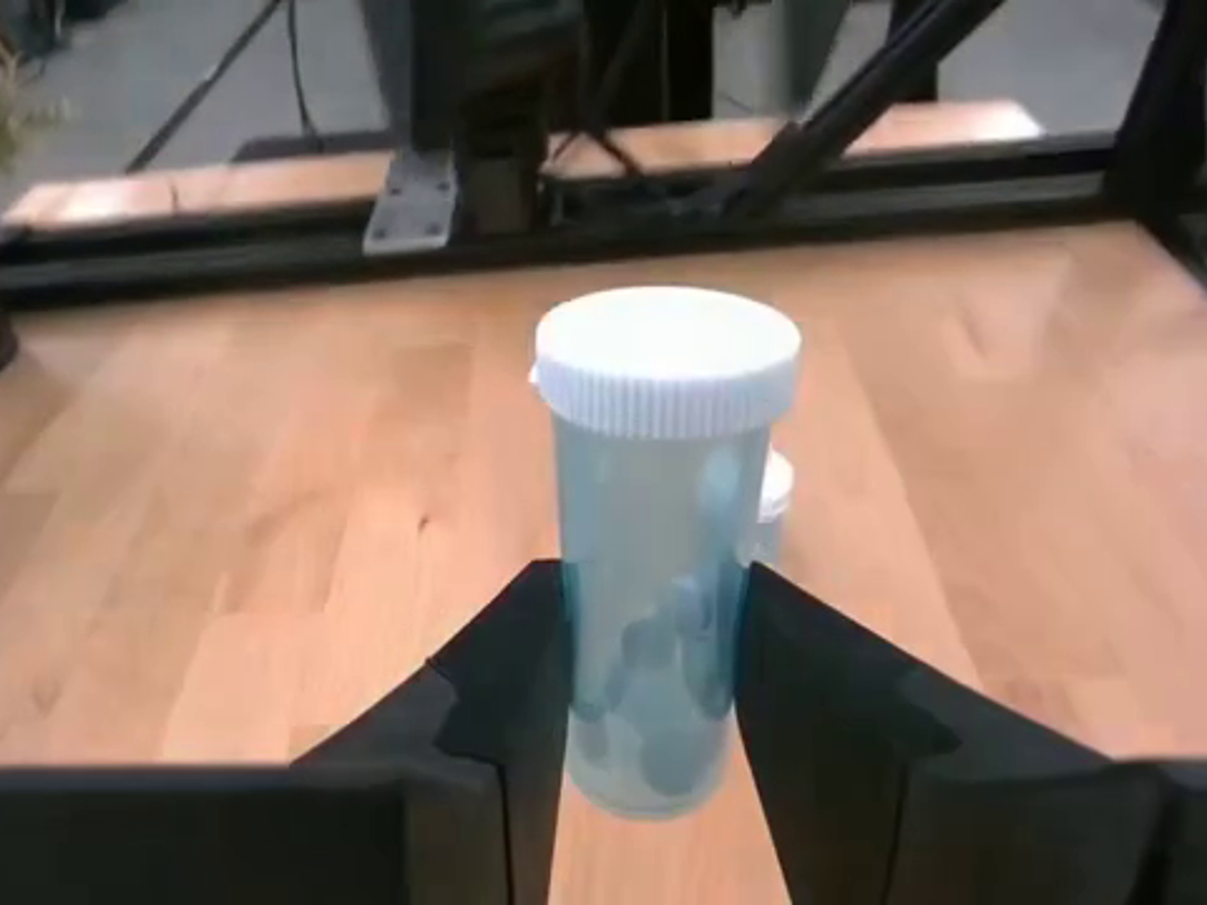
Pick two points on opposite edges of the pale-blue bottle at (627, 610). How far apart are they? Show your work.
Physical size: about 6.4 cm
Edge pixels: (598, 806), (676, 287)
Apparent size = sqrt((676 - 598)^2 + (806 - 287)^2) = 525 px
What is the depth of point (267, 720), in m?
0.284
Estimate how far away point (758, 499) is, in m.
0.086
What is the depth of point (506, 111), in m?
0.432
